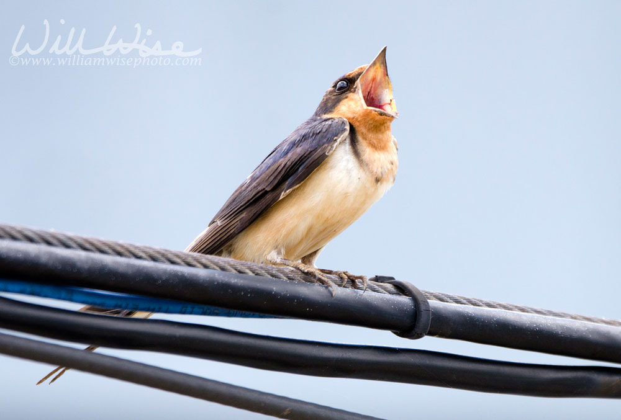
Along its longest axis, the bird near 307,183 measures 6.6 inches.
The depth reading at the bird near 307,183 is 16.9 inches.
